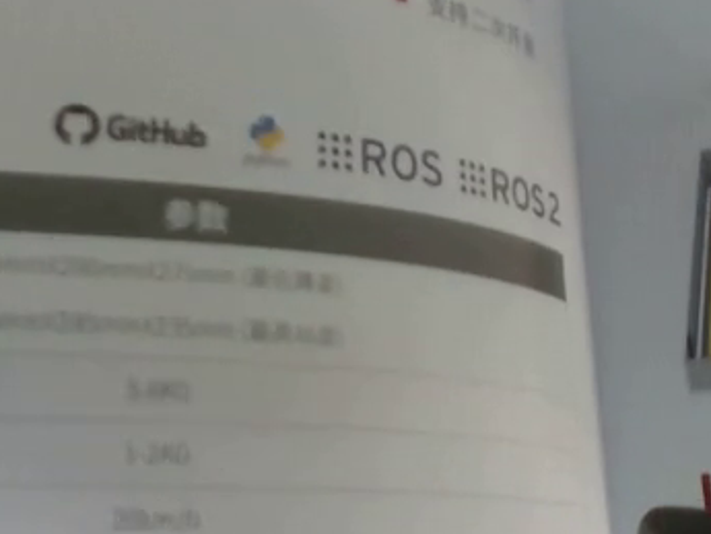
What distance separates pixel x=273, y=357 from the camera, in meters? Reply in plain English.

From where the picture was taken, pixel x=273, y=357 is about 0.187 m away.

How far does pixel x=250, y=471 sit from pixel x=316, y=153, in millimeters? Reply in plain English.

The real-world distance between pixel x=316, y=153 and pixel x=250, y=471 is approximately 53 mm.

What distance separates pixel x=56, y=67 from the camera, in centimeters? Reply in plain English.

The depth of pixel x=56, y=67 is 18.5 cm.

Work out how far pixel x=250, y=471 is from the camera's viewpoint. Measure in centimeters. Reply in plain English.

From the viewpoint of this photo, pixel x=250, y=471 is 18.0 cm away.

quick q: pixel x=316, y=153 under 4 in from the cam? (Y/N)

N

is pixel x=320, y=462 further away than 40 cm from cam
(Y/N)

N

